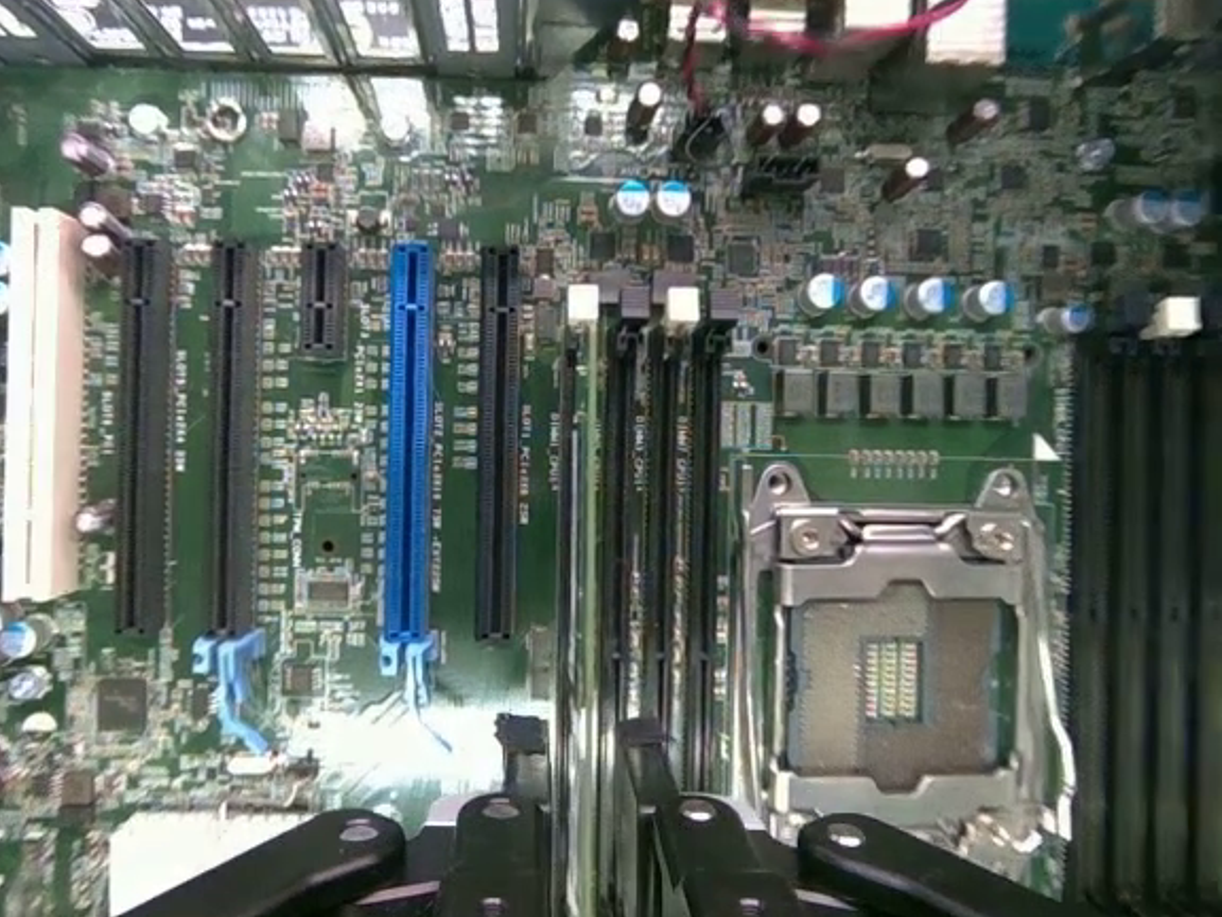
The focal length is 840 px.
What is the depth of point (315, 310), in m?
0.190
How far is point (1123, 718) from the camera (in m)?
0.202
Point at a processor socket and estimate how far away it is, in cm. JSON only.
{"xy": [887, 656], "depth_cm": 20.1}
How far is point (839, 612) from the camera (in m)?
0.200
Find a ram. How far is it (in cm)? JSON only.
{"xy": [590, 529], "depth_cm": 20.0}
